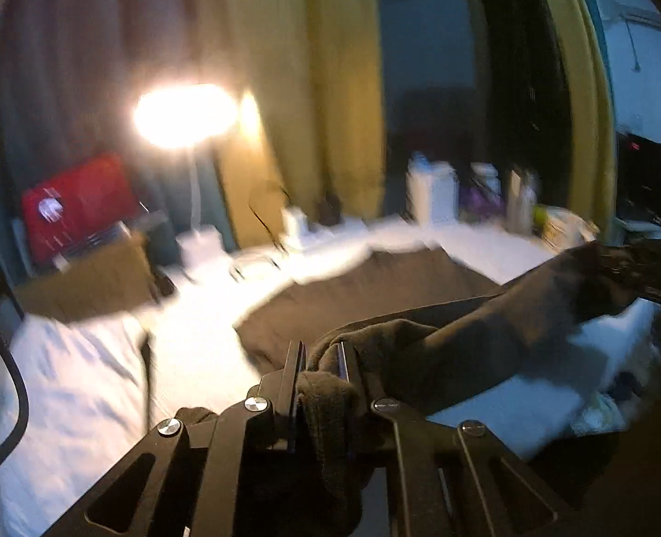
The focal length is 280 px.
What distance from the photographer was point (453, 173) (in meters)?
0.594

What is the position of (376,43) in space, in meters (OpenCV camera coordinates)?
(0.095, -0.450, 0.424)

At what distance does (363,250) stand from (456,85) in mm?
706

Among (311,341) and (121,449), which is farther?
(311,341)

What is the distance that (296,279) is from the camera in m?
0.496

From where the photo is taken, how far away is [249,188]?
1.773ft

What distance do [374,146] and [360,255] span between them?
247mm

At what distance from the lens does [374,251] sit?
525 mm

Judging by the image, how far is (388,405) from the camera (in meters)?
0.075

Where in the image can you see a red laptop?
(75, 203)

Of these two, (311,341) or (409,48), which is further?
(409,48)

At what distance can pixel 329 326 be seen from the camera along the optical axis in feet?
1.240

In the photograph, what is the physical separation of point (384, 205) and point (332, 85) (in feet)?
1.056

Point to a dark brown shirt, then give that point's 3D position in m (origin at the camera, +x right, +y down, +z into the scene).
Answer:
[369,291], at (0.063, 0.036, 0.447)

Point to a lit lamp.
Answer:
(184, 111)

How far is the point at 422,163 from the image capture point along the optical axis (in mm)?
601

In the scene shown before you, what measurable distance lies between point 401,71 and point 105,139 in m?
0.722

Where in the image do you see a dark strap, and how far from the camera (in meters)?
[148,369], 0.303 meters

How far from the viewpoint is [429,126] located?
706 mm

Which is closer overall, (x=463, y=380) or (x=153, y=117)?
(x=463, y=380)

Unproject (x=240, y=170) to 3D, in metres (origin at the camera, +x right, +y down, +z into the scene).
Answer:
(-0.177, -0.196, 0.514)
